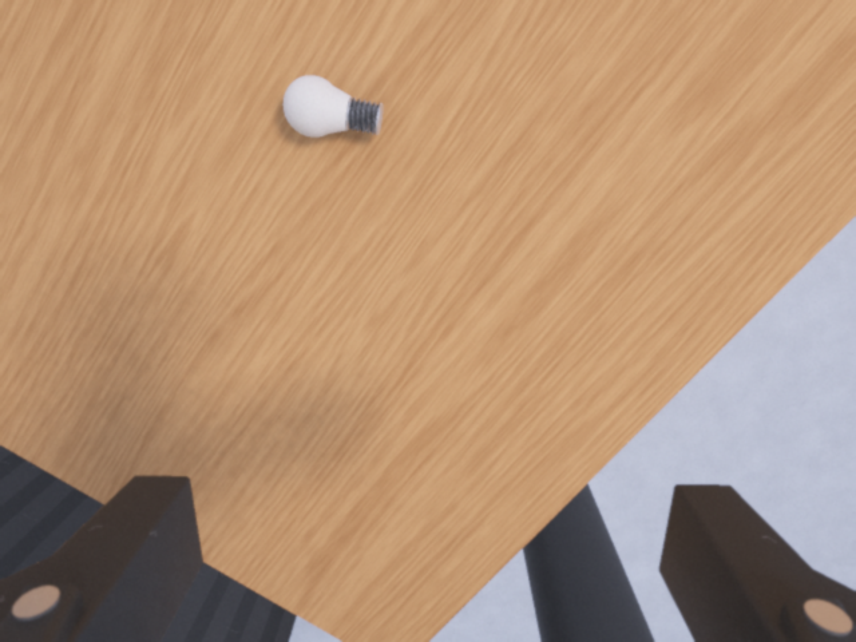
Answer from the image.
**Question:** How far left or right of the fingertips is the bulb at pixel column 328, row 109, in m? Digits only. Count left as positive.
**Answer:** 0.044

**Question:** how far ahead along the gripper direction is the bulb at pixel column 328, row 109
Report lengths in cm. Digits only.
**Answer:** 16.7

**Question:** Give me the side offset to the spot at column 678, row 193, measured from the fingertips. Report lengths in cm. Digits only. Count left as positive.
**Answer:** -11.4

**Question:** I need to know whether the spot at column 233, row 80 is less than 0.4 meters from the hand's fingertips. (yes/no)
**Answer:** yes

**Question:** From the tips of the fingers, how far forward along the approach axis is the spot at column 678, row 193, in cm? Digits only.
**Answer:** 18.6

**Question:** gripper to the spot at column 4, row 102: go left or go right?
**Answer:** left

